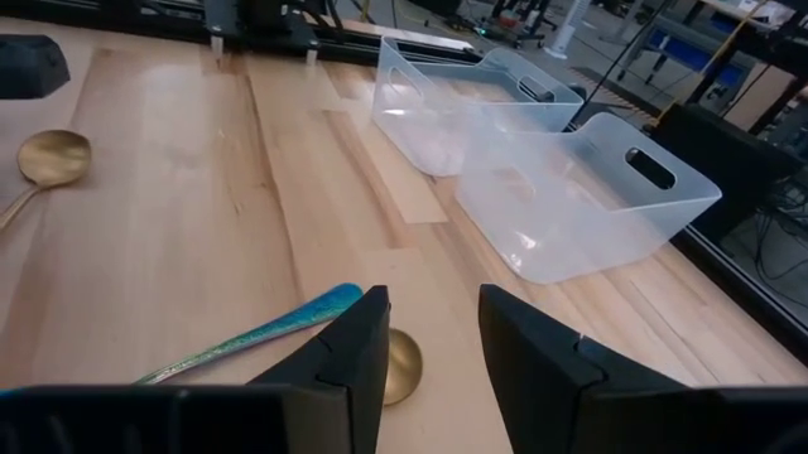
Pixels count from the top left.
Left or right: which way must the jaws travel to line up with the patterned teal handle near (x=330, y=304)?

I'm going with left.

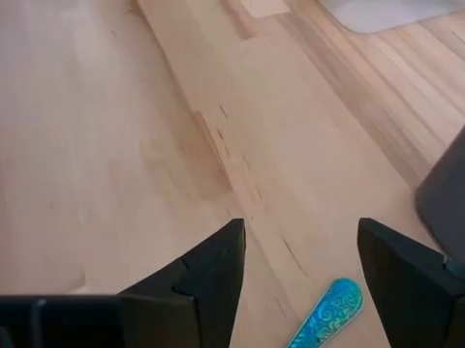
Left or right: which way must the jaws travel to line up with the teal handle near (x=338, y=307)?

I'm going with right.

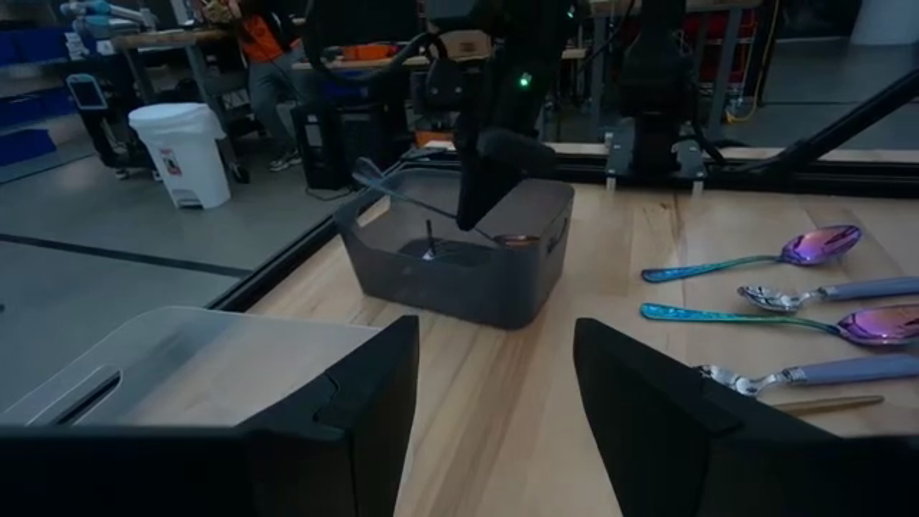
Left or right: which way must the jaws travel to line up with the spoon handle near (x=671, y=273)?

I'm going with right.

